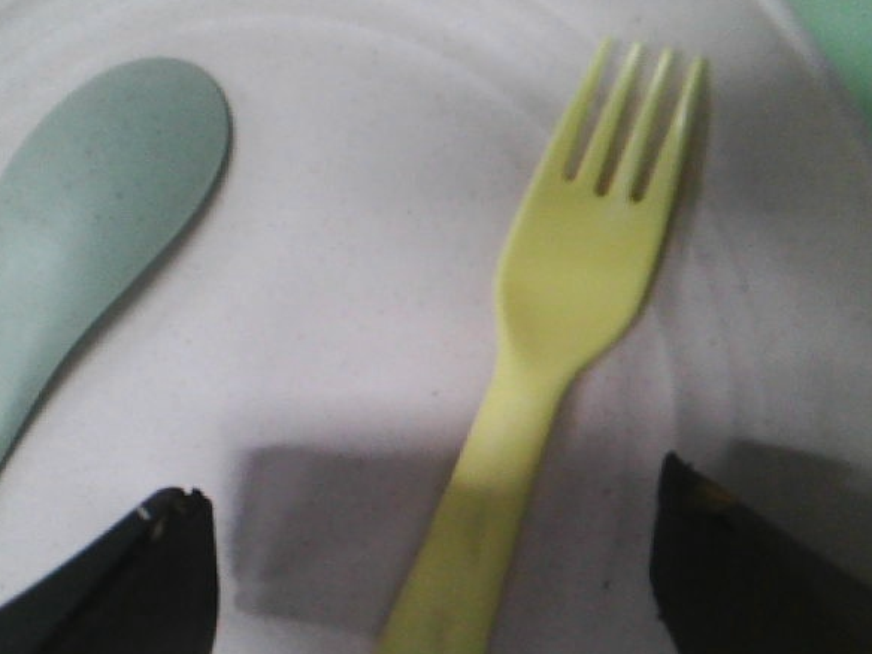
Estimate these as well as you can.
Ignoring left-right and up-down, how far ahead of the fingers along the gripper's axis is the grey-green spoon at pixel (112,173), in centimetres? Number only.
3.5
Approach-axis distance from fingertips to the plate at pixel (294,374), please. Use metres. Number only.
0.028
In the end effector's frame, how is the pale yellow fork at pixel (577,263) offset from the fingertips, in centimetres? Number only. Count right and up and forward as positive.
[2.5, 3.8, 2.6]
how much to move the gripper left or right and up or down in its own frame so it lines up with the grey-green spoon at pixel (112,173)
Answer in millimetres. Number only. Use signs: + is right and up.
[-57, 51]
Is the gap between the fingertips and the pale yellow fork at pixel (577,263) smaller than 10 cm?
yep
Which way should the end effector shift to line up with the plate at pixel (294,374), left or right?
left
